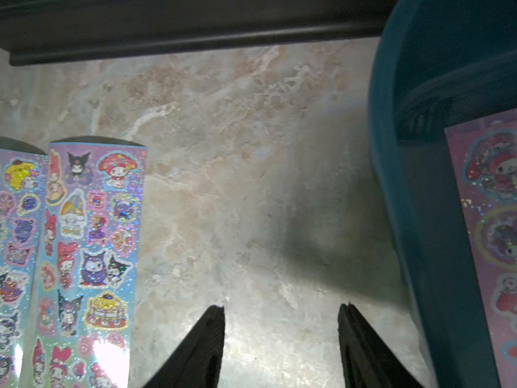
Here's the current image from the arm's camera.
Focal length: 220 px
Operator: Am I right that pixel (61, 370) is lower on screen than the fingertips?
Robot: Yes.
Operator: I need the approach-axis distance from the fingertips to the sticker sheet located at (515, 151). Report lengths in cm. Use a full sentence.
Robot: The gripper's remaining advance to be level with the sticker sheet located at (515, 151) is 3.8 cm.
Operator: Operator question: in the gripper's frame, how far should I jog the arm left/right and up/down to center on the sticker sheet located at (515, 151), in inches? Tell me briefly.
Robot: The gripper should go 4.4 in right and 2.3 in up.
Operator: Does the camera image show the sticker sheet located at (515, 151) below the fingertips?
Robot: No.
